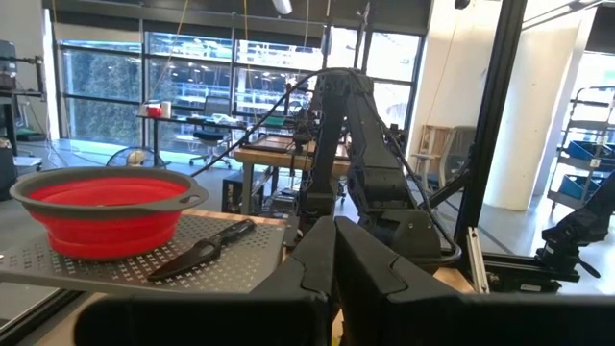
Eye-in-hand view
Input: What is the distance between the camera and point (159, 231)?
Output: 38.2 centimeters.
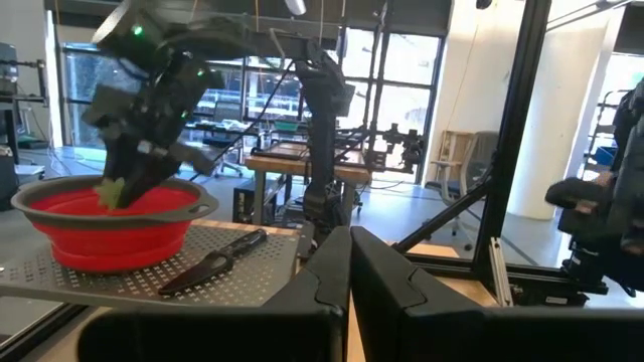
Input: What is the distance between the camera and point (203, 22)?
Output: 42.6 centimeters.
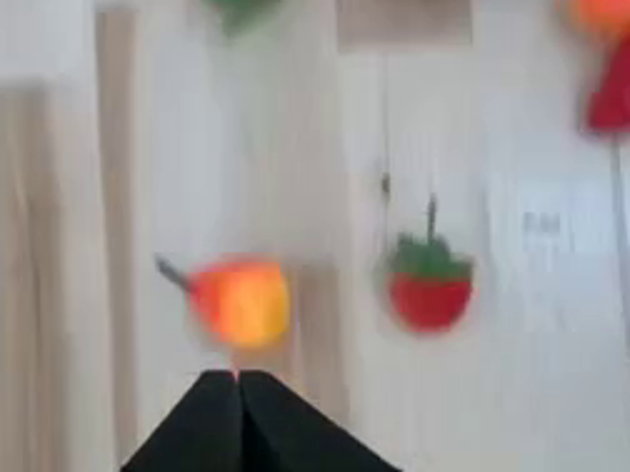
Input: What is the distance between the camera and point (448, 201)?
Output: 29.2 centimeters.
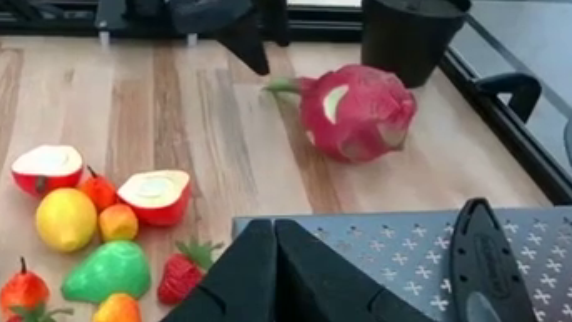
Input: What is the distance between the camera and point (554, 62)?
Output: 274.4 centimeters.
